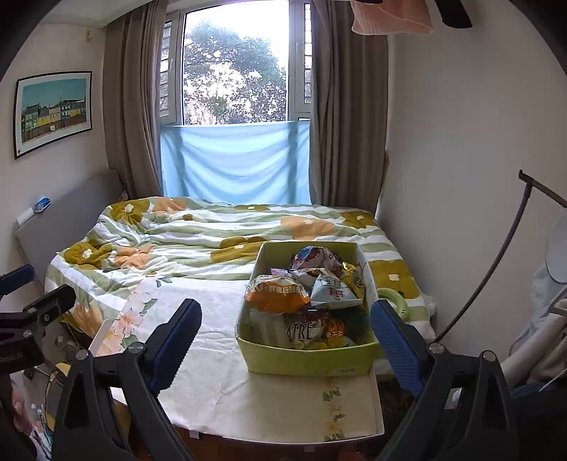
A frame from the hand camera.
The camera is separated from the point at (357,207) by one thousand six hundred forty-seven millimetres.
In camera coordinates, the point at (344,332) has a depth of three hundred fifty-seven millimetres.
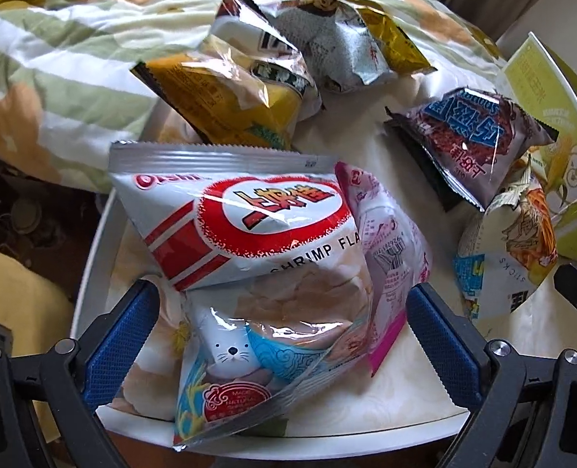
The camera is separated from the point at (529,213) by one hundred fifty millimetres.
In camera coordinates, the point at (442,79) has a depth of two hundred fifty-four millimetres.
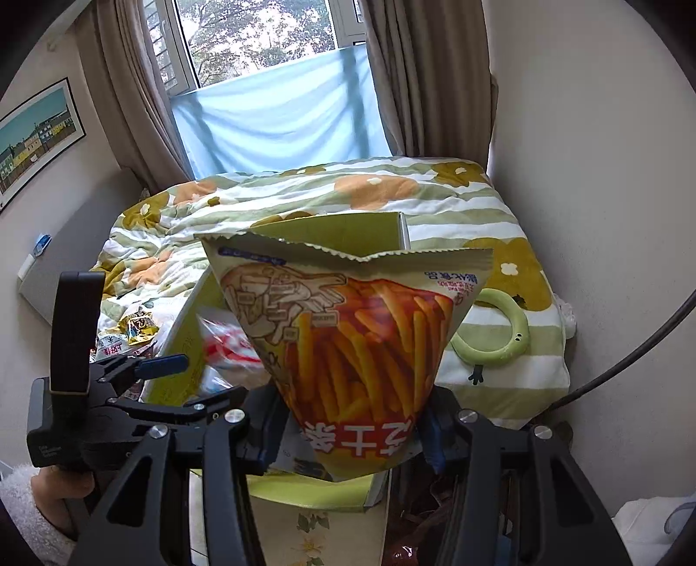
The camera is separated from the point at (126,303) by seven hundred ninety-six millimetres.
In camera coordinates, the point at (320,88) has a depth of one thousand ninety-two millimetres.
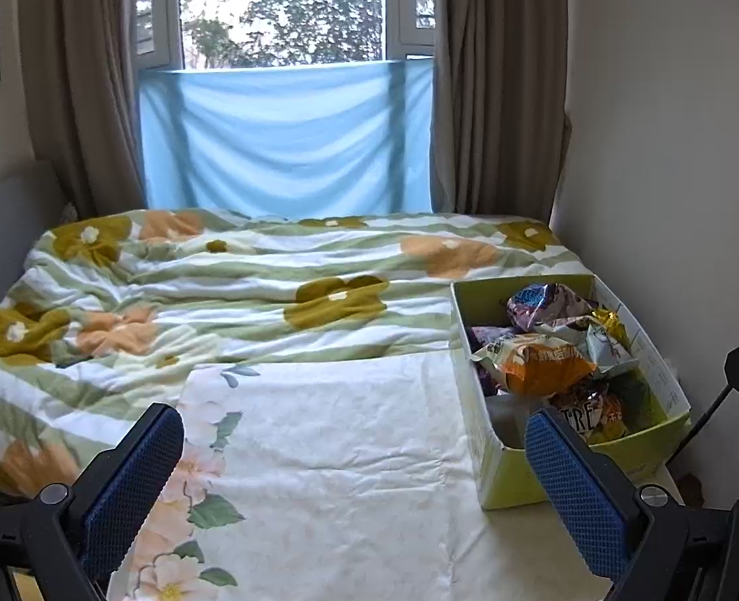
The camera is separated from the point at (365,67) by one thousand four hundred sixty-nine millimetres.
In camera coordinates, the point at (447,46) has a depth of one thousand two hundred forty-nine millimetres.
